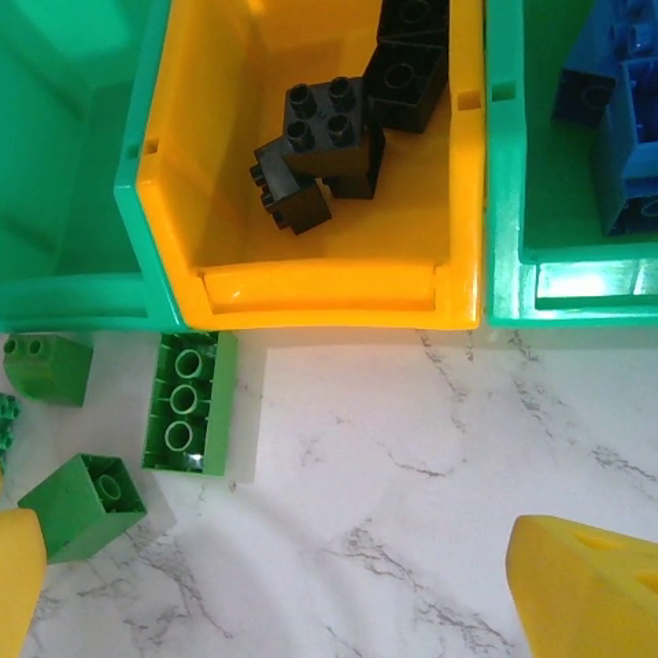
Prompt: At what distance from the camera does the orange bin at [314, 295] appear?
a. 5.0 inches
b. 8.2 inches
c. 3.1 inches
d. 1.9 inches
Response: b. 8.2 inches

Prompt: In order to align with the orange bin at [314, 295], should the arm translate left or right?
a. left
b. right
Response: b. right

